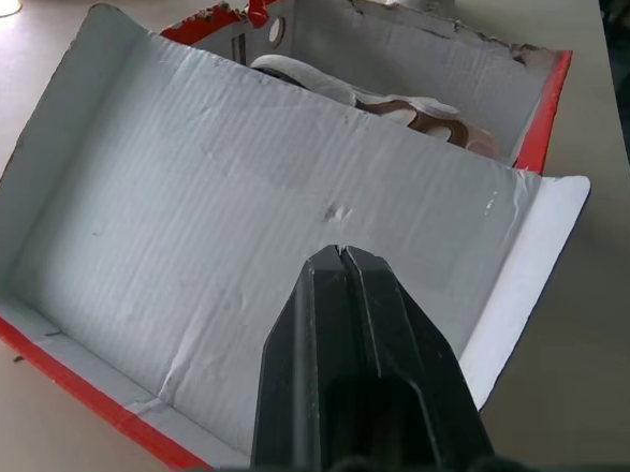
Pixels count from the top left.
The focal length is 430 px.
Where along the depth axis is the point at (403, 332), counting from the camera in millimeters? around 64 mm
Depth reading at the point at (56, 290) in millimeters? around 182 mm
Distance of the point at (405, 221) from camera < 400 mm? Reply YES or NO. YES
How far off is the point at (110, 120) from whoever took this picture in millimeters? around 194 mm
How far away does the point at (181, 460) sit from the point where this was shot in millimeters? around 131 mm
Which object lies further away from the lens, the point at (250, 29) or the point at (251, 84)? the point at (250, 29)
